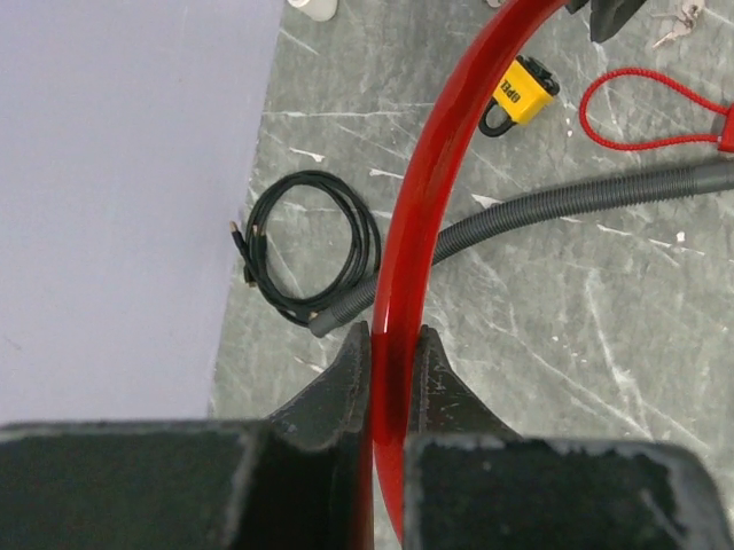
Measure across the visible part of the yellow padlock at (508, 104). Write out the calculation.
Actual span ≈ 7.2 cm
Edges: (481, 132), (545, 68)
Span in pixels = √((545 − 481)² + (132 − 68)²) = 91 px
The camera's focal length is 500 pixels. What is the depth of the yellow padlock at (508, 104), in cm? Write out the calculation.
Distance from the camera = focal length × actual span / span in pixels = 500 × 7.2 / 91 = 39.6 cm
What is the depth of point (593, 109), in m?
0.405
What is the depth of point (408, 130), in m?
0.481
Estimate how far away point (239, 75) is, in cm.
52.3
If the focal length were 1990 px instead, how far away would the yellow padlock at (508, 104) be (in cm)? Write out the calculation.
Distance from the camera = focal length × actual span / span in pixels = 1990 × 7.2 / 91 = 157.5 cm
